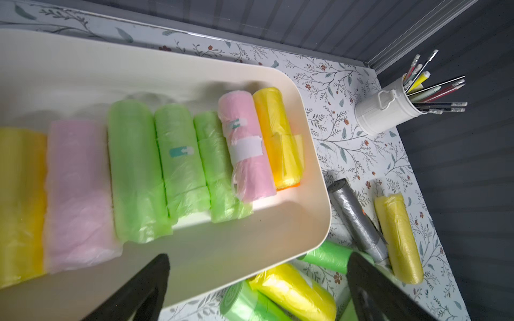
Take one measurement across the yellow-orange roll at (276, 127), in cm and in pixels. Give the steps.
True span ≈ 13.1 cm
Opposite edges: (267, 88), (291, 186)
Span in the image = sqrt((291 - 267)^2 + (186 - 88)^2) = 101 px
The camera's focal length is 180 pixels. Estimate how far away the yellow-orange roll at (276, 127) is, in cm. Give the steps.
Distance = focal length * true span / span in the image = 180 * 13.1 / 101 = 23.3 cm
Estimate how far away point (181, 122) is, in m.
0.225
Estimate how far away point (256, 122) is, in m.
0.228
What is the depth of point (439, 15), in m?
0.449
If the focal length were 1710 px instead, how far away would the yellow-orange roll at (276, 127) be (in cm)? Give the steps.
Distance = focal length * true span / span in the image = 1710 * 13.1 / 101 = 221.8 cm
